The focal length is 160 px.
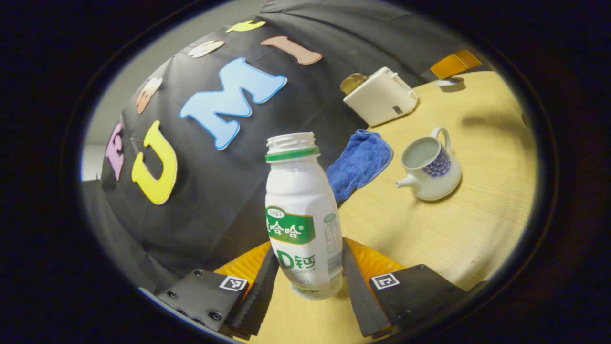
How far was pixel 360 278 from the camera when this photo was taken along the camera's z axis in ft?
0.225

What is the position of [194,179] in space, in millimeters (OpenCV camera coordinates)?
(-441, 26, 484)

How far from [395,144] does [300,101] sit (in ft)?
1.272

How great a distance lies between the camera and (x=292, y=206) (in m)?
0.092

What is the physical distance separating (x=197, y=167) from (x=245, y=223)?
1.026 feet

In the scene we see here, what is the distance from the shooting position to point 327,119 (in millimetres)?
545

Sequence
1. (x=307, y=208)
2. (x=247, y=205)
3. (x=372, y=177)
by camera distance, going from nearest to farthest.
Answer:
(x=307, y=208), (x=372, y=177), (x=247, y=205)

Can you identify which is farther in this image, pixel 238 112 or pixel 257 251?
pixel 238 112

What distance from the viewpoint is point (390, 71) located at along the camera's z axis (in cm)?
30.8

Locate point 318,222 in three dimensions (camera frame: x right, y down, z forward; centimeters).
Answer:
(0.9, 3.6, 9.4)

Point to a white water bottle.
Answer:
(300, 191)

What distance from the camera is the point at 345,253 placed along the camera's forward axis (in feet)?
0.357

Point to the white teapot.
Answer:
(432,169)

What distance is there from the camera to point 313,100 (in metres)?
0.527

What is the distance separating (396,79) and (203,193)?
2.706 ft

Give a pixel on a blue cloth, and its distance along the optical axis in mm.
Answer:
[358,165], 452 mm

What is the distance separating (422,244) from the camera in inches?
5.87

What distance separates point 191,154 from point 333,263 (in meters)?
0.621

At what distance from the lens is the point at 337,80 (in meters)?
0.527
